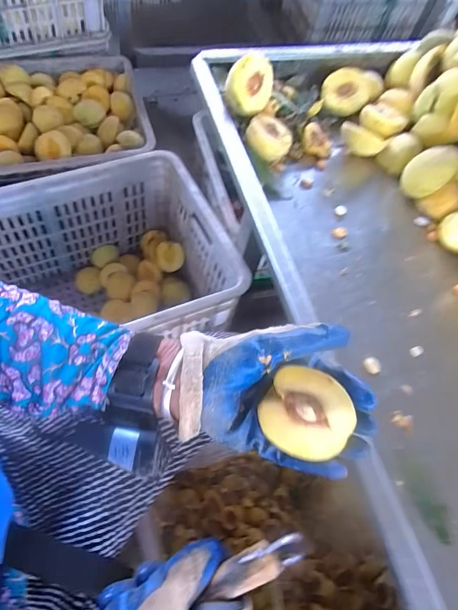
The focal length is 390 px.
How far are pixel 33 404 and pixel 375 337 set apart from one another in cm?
36.1

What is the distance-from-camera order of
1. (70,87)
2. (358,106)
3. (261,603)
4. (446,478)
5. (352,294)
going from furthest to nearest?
(70,87)
(358,106)
(261,603)
(352,294)
(446,478)

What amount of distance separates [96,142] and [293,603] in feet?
2.85

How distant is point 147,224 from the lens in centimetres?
87.4

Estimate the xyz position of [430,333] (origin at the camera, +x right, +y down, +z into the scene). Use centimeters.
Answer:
(22.6, 3.8, 47.7)

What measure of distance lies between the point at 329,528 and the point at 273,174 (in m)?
0.59

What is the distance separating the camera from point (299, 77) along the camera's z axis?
691mm

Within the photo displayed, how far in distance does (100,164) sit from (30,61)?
1.362 ft

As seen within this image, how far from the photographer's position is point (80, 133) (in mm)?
768

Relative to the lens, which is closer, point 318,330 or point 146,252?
point 318,330

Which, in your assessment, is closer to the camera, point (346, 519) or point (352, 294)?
point (352, 294)

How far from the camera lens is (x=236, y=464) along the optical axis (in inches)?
26.53

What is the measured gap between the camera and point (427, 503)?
0.36 metres

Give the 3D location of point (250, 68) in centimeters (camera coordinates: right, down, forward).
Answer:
(2.1, -31.5, 54.7)

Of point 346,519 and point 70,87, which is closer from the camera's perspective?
point 346,519

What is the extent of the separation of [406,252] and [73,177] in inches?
22.40

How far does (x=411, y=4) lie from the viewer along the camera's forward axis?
1440 mm

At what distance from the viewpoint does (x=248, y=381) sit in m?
0.28

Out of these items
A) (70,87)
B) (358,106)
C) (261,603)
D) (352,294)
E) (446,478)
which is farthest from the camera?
(70,87)

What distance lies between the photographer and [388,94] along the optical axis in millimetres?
695

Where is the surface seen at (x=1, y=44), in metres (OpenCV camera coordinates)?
(-0.532, -0.593, 0.863)

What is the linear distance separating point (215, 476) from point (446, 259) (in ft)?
1.57

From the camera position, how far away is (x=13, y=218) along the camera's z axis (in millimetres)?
689
